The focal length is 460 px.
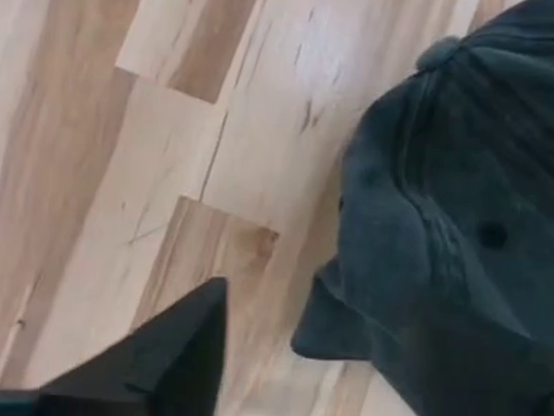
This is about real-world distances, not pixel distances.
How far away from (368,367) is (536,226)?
85mm

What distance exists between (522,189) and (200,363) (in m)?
0.14

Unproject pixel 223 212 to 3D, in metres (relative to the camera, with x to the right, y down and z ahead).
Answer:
(-0.022, 0.002, 0.187)

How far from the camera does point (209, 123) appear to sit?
7.40 inches

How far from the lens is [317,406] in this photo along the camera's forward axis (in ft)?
0.61

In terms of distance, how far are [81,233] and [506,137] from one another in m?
0.17

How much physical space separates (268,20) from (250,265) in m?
0.10

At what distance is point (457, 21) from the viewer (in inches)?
7.84

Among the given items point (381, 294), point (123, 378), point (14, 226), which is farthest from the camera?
point (14, 226)

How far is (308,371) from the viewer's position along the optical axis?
188 millimetres

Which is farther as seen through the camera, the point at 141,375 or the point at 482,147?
the point at 482,147

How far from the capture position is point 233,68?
0.623 feet

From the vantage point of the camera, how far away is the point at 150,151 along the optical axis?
185 mm

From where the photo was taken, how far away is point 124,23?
18.6 cm

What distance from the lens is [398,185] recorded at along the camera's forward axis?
15.7 cm

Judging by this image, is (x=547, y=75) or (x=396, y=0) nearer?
(x=547, y=75)

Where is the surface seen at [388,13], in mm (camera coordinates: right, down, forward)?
(47, -82, 197)

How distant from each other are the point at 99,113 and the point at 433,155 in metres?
0.13

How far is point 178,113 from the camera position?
0.614 ft

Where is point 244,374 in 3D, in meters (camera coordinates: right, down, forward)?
(-0.013, 0.069, 0.185)

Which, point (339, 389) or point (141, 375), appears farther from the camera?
point (339, 389)

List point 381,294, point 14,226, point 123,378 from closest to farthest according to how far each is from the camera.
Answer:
1. point 123,378
2. point 381,294
3. point 14,226

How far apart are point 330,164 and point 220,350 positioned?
0.375ft
